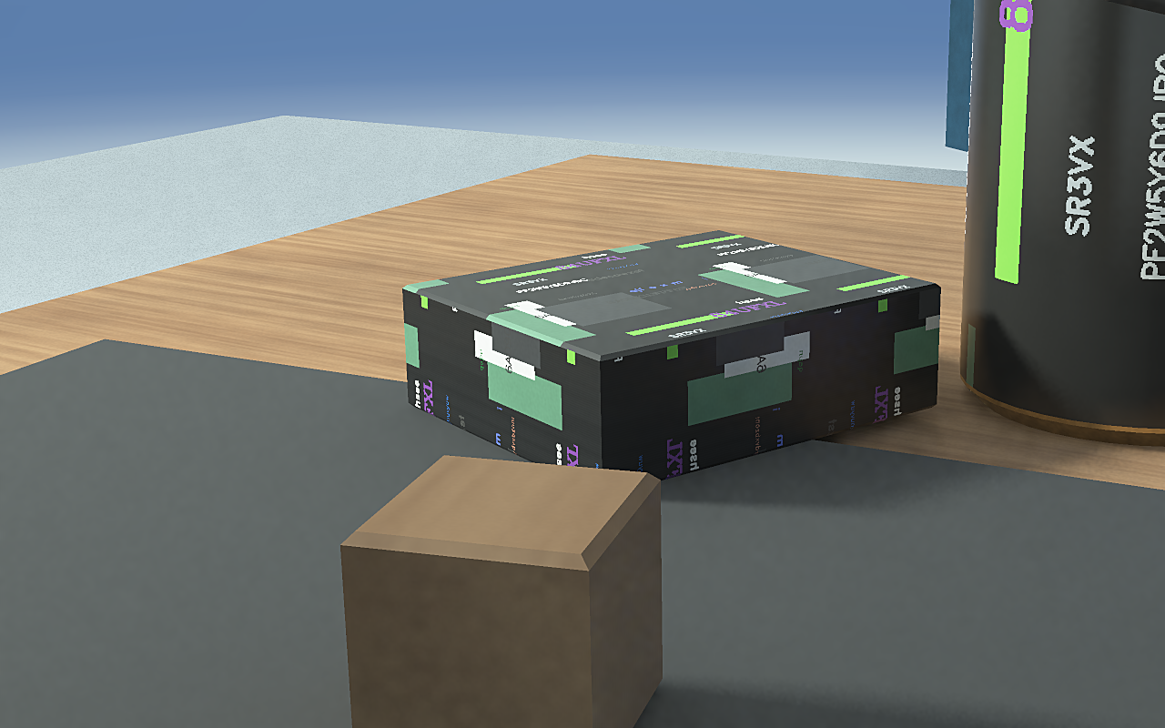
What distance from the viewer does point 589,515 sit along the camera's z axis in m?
0.221

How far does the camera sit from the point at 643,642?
0.768 ft

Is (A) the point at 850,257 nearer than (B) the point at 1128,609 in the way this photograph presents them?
No

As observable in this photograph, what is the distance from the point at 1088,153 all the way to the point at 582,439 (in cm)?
11.1

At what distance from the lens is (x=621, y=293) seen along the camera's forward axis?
0.356 metres

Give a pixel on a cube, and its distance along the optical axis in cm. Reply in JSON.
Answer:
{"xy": [506, 599], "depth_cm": 21.2}

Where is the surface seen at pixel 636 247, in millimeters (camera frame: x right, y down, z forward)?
(12, -26, 396)

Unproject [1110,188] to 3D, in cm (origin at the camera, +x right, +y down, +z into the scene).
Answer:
(10.0, -3.3, 33.2)

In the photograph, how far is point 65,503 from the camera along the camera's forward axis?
1.057 ft

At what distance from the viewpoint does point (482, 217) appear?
58.3 centimetres

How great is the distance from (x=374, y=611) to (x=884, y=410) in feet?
0.541

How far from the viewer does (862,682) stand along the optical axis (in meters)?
0.246

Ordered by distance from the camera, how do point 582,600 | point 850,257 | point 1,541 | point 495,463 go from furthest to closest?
point 850,257 → point 1,541 → point 495,463 → point 582,600

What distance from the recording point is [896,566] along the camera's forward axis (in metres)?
0.285

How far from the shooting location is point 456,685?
0.218 metres

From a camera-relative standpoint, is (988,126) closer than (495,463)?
No

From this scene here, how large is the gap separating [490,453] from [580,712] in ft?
0.440

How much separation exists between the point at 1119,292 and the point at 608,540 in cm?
16.1
